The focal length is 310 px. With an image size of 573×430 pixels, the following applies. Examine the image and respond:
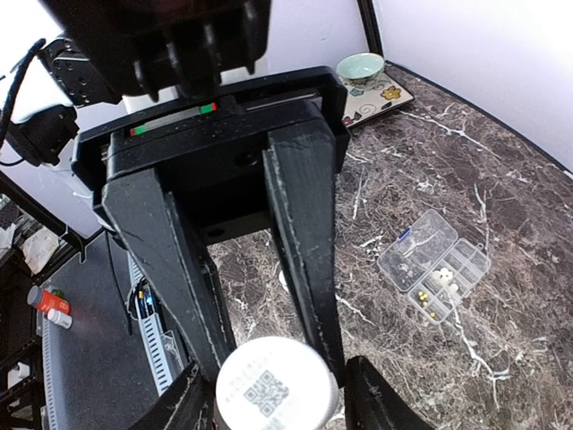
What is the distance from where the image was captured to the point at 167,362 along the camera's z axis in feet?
1.548

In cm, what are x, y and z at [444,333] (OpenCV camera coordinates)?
(22.8, 16.1, 35.8)

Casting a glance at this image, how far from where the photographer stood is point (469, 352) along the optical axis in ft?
1.080

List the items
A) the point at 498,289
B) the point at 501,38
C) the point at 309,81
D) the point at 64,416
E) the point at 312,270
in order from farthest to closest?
the point at 64,416 → the point at 501,38 → the point at 498,289 → the point at 309,81 → the point at 312,270

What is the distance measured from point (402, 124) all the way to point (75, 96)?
0.599 m

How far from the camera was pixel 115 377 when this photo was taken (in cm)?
48.8

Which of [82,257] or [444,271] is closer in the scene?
[444,271]

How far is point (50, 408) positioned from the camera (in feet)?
1.596

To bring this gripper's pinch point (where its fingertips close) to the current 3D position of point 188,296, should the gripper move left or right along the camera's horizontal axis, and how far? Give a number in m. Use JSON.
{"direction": "left", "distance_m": 0.024}

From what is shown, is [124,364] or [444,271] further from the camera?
[124,364]

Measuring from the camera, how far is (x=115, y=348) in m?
0.527

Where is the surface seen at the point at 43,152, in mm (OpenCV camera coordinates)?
(-301, -81, 309)

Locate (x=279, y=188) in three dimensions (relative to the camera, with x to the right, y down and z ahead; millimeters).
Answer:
(0, -8, 85)

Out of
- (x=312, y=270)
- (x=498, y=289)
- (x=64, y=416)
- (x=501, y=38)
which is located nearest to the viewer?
(x=312, y=270)

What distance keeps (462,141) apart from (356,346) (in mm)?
432

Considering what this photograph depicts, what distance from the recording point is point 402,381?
344mm

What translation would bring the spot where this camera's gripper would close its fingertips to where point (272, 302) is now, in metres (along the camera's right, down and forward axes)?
(-0.009, 0.087, 0.387)

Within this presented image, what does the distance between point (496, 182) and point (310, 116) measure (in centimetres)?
51.6

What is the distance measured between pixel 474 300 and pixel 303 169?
412 mm

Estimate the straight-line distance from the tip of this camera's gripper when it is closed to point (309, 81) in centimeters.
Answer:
10.1

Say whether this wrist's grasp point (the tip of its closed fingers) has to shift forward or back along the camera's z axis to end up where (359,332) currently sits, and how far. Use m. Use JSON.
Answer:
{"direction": "forward", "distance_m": 0.311}

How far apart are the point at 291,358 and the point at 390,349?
381mm

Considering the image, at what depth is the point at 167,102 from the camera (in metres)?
0.096

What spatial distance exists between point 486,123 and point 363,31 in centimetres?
43.8

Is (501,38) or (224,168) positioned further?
(501,38)

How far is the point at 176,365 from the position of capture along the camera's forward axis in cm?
46.3

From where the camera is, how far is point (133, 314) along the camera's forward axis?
0.559 meters
